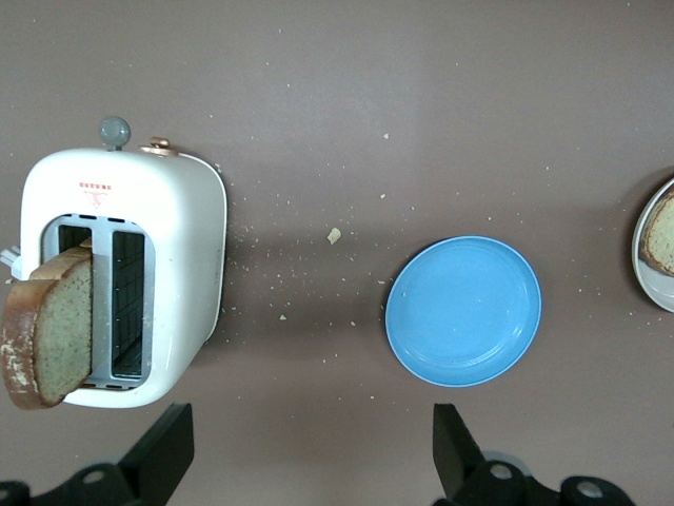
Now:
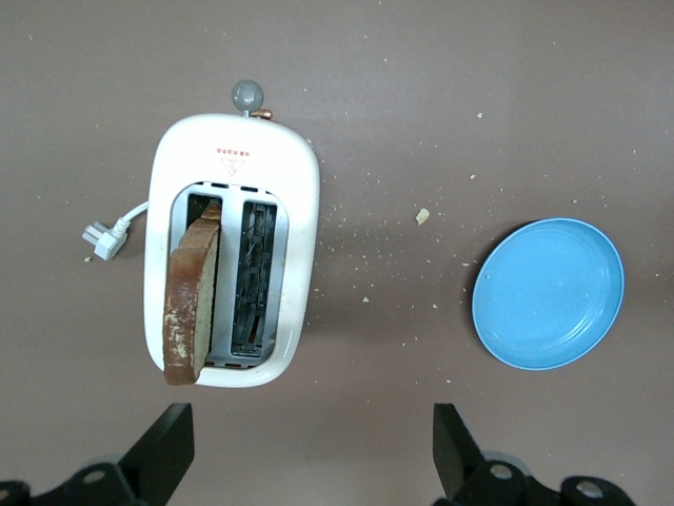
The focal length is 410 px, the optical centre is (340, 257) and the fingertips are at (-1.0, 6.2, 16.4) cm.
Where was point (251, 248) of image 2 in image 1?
[132, 274]
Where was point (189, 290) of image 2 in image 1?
[25, 321]
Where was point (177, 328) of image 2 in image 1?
[14, 357]
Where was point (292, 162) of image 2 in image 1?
[154, 193]
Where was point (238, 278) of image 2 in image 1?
[116, 303]
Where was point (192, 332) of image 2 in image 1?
[31, 361]
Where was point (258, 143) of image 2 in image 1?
[120, 177]
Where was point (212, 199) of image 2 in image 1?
[84, 229]
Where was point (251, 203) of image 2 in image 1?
[121, 233]
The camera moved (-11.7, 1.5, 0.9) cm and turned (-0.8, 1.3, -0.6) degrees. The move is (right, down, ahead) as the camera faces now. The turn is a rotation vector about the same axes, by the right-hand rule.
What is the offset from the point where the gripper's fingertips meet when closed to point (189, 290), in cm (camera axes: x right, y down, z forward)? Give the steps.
Same point in image 1: (25, 321)
Lens distortion: small
With the camera's turn undone = (25, 321) rotated by (0.8, -1.3, 0.6) degrees = (10, 313)
Disparity in x = 10 − 189 = -179 px
Pixels from centre = 10 − 340 = -330 px
Depth = (focal length × move right − pixels from centre × move ahead) / disparity = (410 × (-11.7) − (-330) × 0.9) / (-179) = (-4797 − (-297)) / (-179) = -4500 / (-179) = 25.1 cm
Right of the camera = (x − centre x) × depth / focal length = (189 − 340) × 25.1 / 410 = -9.2 cm
Down from the camera = (y − centre y) × depth / focal length = (290 − 257) × 25.1 / 410 = 2.0 cm
From the fingertips = (right, down, depth) − fingertips = (-9.2, 2.0, 25.1) − (-1.0, 6.2, 16.4) = (-8.2, -4.2, 8.7) cm
Between the fingers? no
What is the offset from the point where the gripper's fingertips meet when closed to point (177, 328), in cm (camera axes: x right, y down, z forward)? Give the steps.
Same point in image 1: (14, 357)
Lens distortion: small
With the camera's turn undone = (14, 357) rotated by (0.8, -1.3, 0.6) degrees = (-1, 349)
Disparity in x = -1 − 177 = -178 px
Pixels from centre = -1 − 340 = -341 px
Depth = (focal length × move right − pixels from centre × move ahead) / disparity = (410 × (-11.7) − (-341) × 0.9) / (-178) = (-4797 − (-306.9)) / (-178) = -4490.1 / (-178) = 25.2 cm
Right of the camera = (x − centre x) × depth / focal length = (177 − 340) × 25.2 / 410 = -10.0 cm
Down from the camera = (y − centre y) × depth / focal length = (328 − 257) × 25.2 / 410 = 4.4 cm
From the fingertips = (right, down, depth) − fingertips = (-10.0, 4.4, 25.2) − (-1.0, 6.2, 16.4) = (-9.0, -1.8, 8.8) cm
Between the fingers? no
